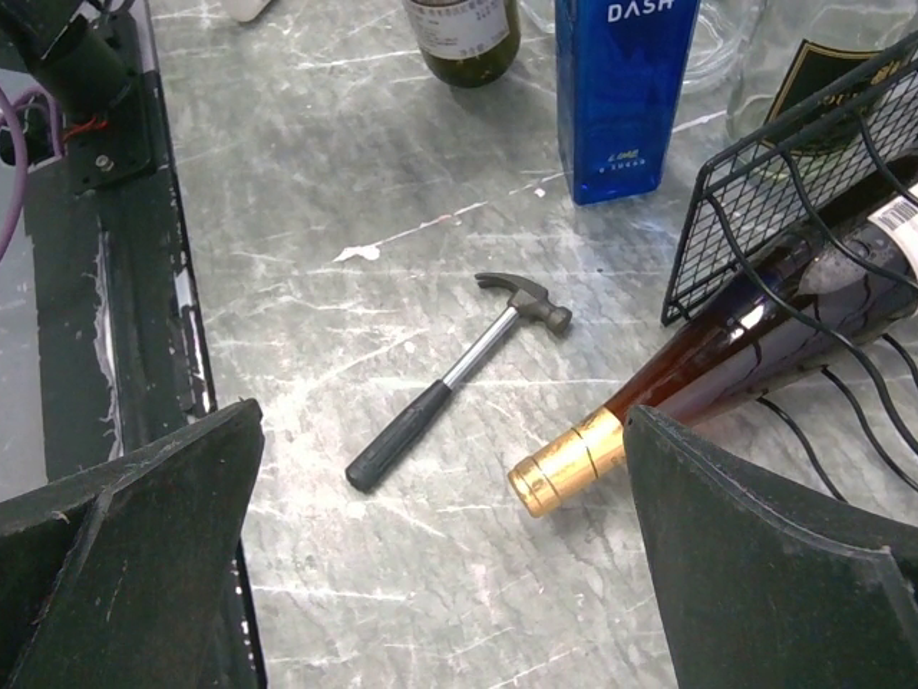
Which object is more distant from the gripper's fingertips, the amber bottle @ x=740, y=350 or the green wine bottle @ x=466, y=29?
green wine bottle
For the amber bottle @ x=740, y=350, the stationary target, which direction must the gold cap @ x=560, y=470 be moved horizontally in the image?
right
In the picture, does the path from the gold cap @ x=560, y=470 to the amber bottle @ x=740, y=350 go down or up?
up
